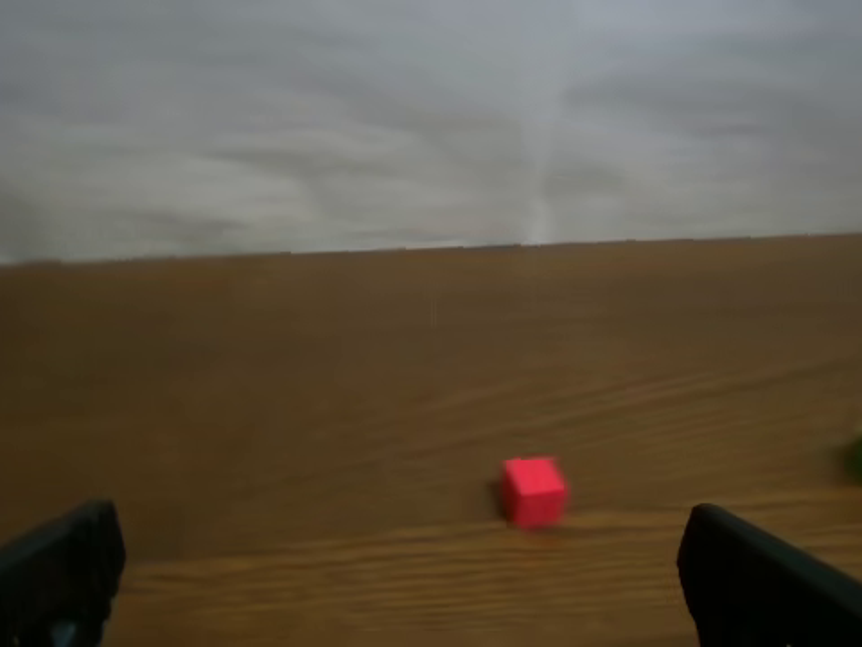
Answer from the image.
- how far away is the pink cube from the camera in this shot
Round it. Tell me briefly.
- It's 0.31 m away.
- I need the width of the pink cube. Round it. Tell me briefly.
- 0.04 m wide.
